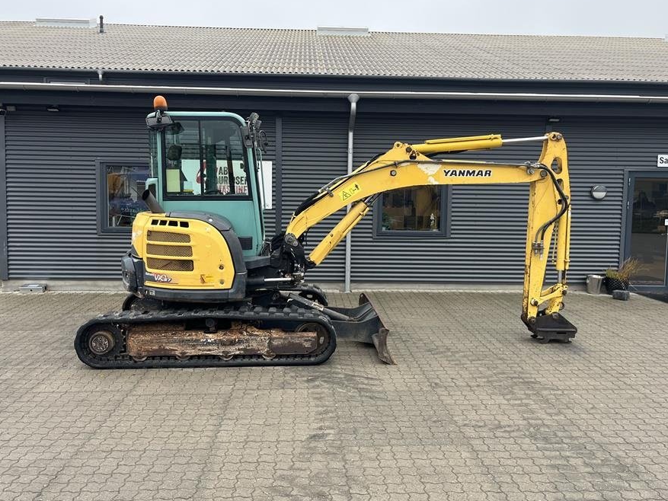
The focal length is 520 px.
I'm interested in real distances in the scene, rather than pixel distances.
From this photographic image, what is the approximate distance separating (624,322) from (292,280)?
5.32 meters

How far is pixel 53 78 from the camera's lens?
12.3 meters

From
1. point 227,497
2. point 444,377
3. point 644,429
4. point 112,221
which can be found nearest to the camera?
point 227,497

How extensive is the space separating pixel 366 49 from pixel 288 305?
10182 millimetres

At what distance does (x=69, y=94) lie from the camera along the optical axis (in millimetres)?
8962

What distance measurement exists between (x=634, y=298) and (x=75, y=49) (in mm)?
14024

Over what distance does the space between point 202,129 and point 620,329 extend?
21.2ft

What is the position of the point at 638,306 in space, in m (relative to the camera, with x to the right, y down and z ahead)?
(5.31, 0.97, 9.14)

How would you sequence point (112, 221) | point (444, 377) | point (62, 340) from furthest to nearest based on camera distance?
point (112, 221), point (62, 340), point (444, 377)

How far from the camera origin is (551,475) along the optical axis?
375 centimetres

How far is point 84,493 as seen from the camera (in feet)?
11.3

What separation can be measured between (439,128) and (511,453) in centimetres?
712

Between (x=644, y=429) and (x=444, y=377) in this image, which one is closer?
(x=644, y=429)

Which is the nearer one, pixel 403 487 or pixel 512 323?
pixel 403 487

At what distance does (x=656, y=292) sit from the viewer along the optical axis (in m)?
10.3

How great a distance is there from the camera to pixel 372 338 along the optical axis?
251 inches

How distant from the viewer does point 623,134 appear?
10111mm

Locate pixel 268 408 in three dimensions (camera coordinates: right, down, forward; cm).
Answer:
(-60, 145, 478)

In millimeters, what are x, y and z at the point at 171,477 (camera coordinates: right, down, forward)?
(-1134, 1582, 3633)

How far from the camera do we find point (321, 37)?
16.1 metres

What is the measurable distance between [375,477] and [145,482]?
5.21 ft

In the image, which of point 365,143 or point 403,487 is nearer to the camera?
point 403,487

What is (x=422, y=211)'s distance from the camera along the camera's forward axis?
1009 cm
